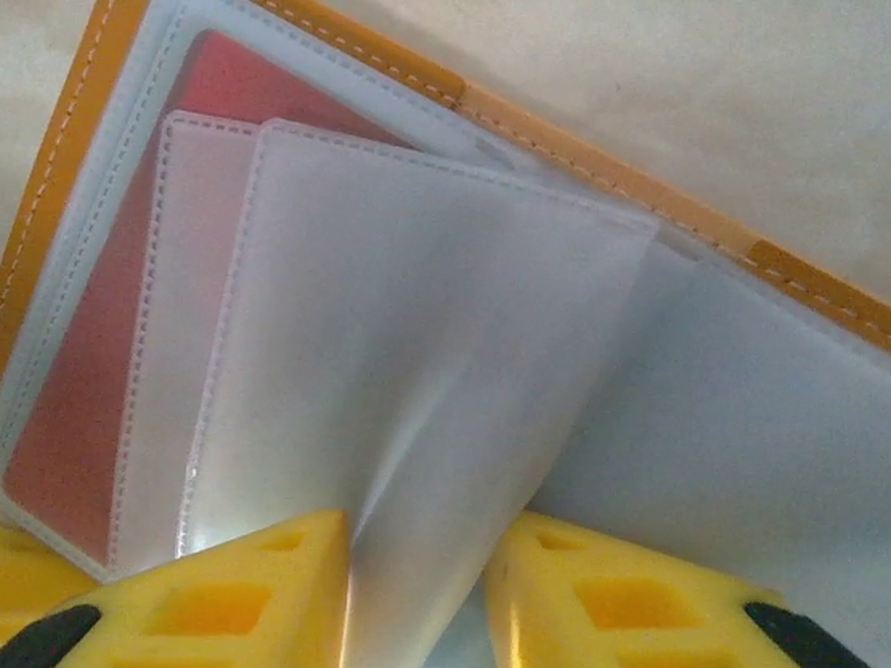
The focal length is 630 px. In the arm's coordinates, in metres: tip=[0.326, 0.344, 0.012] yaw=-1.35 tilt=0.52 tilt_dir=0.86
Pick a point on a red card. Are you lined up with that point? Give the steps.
Red card: pixel (89, 394)
Where the gripper would land: (428, 540)
Gap right in the picture: about -0.056 m
Gap up in the picture: about 0.020 m
Picture right, in the arm's axes = (cos(yaw), sin(yaw)) = (cos(-1.35), sin(-1.35)) = (0.219, -0.976)
Picture up, in the arm's axes = (-sin(yaw), cos(yaw)) = (0.976, 0.219)
Move = gap right * picture right + gap up * picture up = -0.056 * (0.219, -0.976) + 0.020 * (0.976, 0.219) = (0.007, 0.059) m
Goal = tip + move = (0.326, 0.344) + (0.007, 0.059) = (0.333, 0.403) m
Distance to move = sqrt(0.007^2 + 0.059^2) = 0.059 m
Lined up (within 0.02 m)? 0.059 >= 0.02, so no
